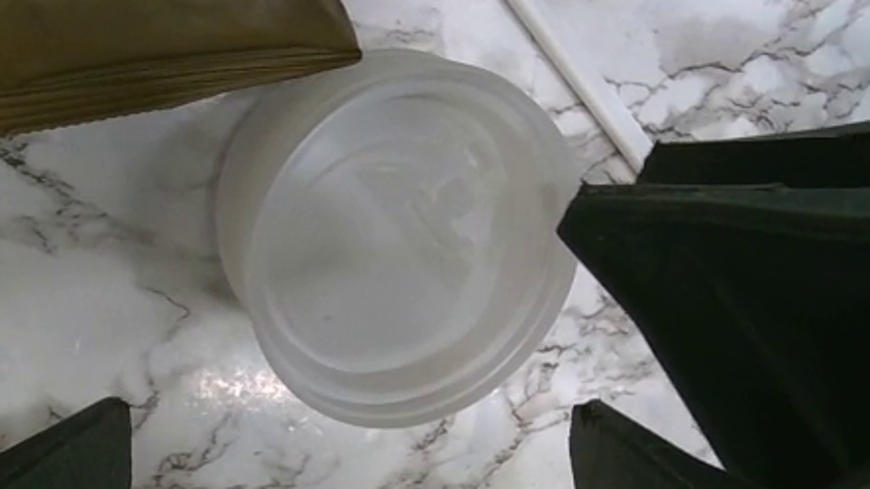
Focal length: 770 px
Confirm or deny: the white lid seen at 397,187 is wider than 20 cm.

No.

